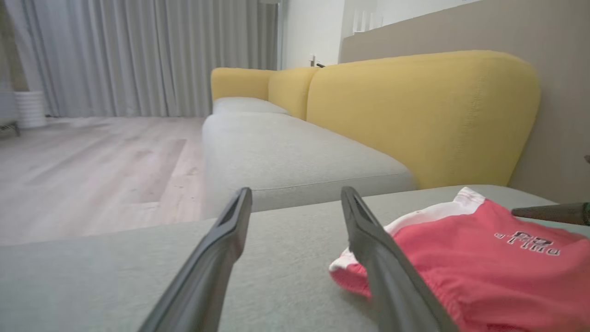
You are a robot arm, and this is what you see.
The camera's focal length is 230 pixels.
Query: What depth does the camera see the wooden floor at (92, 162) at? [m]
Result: 1.42 m.
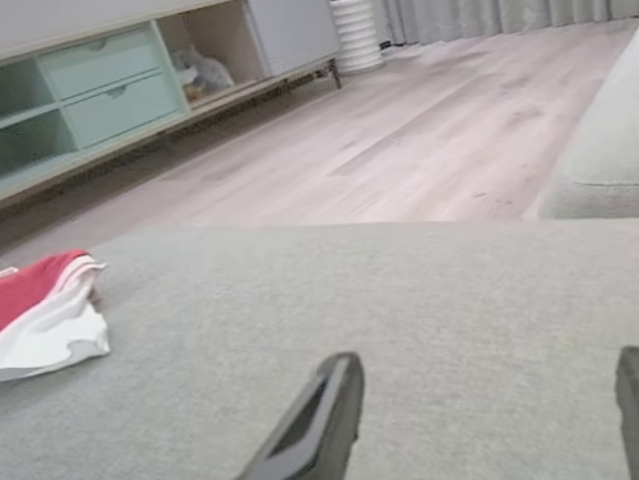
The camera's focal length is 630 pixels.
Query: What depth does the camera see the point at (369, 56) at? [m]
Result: 3.43 m.
